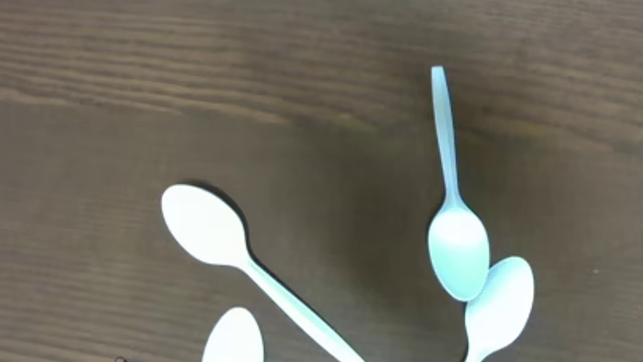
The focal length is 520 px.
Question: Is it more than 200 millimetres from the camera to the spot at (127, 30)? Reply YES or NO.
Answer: YES.

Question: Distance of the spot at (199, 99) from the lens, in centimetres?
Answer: About 38.3 centimetres from the camera.

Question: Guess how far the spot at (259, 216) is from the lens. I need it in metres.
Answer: 0.345 metres, roughly.

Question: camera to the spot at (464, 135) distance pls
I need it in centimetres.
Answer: Estimated at 34.5 centimetres.

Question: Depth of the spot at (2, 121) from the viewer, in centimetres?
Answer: Somewhere near 39.8 centimetres.

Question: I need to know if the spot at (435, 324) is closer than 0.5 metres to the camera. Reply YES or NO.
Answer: YES.

